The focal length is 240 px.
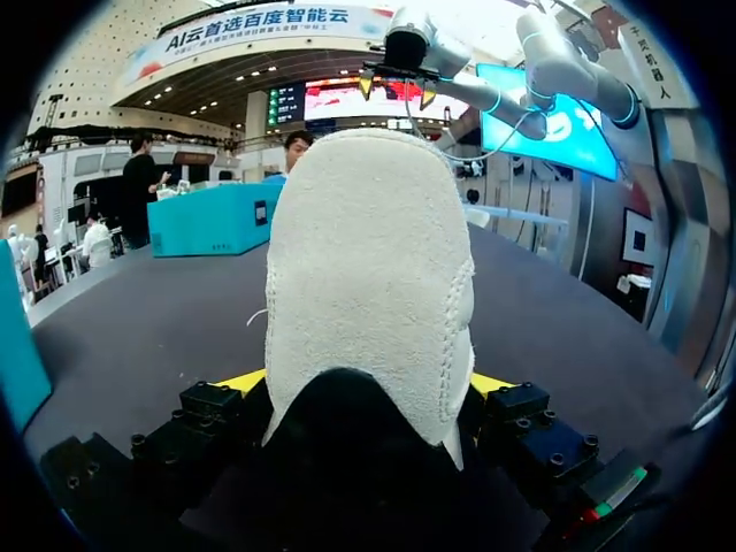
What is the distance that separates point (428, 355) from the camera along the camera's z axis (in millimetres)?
57

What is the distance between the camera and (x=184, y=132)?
474.5 cm

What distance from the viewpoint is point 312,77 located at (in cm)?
479.6

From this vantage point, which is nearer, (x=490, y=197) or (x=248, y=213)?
(x=248, y=213)

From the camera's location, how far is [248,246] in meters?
0.457

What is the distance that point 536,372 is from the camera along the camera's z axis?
0.136m

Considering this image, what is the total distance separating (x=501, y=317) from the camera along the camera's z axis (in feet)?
0.696

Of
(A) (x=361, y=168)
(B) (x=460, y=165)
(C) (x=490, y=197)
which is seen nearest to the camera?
(A) (x=361, y=168)

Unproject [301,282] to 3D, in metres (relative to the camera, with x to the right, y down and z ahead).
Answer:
(-0.016, 0.000, 0.061)

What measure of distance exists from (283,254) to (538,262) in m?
0.508

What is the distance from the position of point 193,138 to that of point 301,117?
11.120ft

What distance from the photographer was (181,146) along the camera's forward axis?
4.593 meters

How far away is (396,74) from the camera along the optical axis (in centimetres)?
31.5

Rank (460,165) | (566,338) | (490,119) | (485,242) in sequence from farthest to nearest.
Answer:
(460,165)
(490,119)
(485,242)
(566,338)

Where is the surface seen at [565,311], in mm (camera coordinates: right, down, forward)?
(239, 35, 217)

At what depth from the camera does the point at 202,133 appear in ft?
17.441

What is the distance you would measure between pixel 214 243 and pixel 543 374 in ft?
1.771

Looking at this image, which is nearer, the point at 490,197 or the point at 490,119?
the point at 490,119

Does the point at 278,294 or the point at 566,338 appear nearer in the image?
the point at 278,294

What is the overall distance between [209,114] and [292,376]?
28.967ft

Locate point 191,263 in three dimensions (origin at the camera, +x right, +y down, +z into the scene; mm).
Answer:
(-332, -35, 377)

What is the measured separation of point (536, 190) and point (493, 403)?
4.244m

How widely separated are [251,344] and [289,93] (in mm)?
7503
